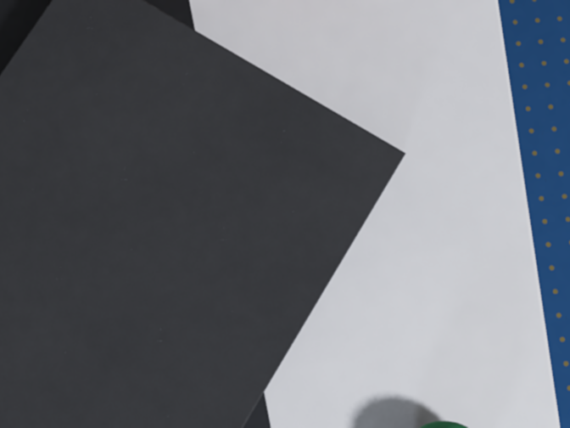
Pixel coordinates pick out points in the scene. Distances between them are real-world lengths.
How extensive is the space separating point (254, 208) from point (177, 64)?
77mm

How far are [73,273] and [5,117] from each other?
0.079 meters

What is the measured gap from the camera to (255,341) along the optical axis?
429 mm

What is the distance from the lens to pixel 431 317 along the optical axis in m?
0.458

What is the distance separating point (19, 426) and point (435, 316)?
194 mm

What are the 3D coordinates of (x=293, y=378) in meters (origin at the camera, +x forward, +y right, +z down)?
(0.450, 0.004, 0.076)

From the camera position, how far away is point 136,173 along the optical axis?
442 millimetres

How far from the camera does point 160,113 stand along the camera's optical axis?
44.8 centimetres

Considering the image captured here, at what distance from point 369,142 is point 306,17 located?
0.079m

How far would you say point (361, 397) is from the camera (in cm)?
44.9

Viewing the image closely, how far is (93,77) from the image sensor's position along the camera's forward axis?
17.74 inches

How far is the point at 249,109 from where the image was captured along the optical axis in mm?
450

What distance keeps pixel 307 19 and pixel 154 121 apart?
3.81 inches

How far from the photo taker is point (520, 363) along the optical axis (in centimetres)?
45.5

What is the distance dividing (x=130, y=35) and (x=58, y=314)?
133 millimetres

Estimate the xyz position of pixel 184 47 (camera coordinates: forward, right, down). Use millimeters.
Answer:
(455, -47, -77)

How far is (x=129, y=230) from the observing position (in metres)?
0.437

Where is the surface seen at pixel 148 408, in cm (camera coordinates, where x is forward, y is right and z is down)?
(42.2, -5.9, 8.4)
